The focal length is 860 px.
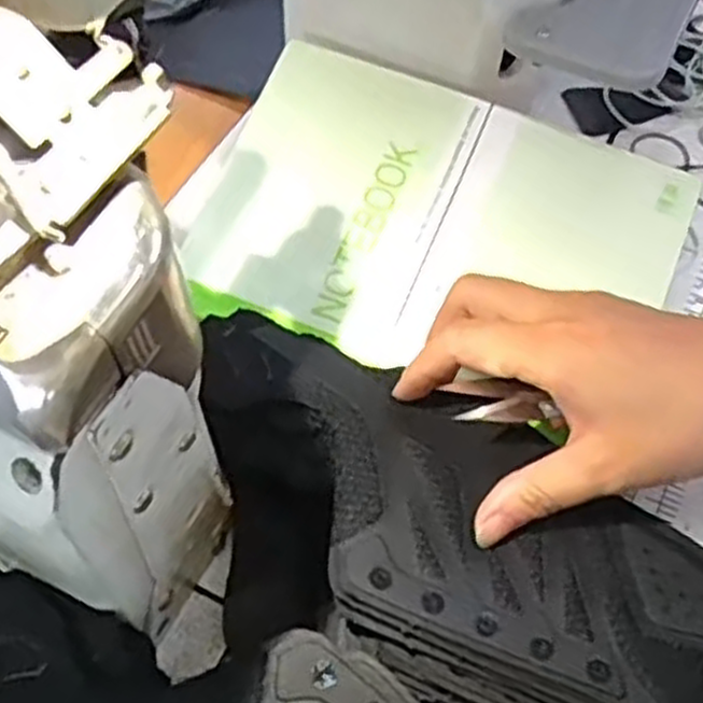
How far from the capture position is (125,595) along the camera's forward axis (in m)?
0.27

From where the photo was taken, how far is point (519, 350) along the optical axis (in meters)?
0.30

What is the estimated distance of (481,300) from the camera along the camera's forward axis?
324mm

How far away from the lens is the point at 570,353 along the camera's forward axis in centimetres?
28.8

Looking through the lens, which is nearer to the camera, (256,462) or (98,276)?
(98,276)

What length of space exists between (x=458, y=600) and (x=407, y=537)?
0.093ft

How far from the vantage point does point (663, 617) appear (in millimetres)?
292

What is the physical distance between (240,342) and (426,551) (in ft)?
0.35

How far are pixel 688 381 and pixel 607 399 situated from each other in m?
0.03

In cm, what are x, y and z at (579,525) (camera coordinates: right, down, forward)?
(8.5, 6.5, 31.8)

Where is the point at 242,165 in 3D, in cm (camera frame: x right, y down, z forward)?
(-5.1, -8.8, 40.5)

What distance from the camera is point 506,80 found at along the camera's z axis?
1.329 ft

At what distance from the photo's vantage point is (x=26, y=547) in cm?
24.5

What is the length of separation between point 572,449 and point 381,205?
0.15 meters

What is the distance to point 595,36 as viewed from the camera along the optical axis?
0.36m

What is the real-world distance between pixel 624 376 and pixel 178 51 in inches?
13.33

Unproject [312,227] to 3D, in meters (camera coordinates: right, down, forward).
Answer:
(-0.018, -0.057, 0.393)

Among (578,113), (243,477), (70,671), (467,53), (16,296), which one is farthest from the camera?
(578,113)

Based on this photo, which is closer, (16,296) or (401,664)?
(16,296)

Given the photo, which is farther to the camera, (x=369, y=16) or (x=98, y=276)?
(x=369, y=16)

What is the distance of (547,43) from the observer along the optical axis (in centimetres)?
35.4

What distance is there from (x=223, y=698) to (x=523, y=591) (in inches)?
4.23

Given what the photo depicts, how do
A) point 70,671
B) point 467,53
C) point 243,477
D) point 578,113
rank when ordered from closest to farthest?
point 70,671, point 243,477, point 467,53, point 578,113
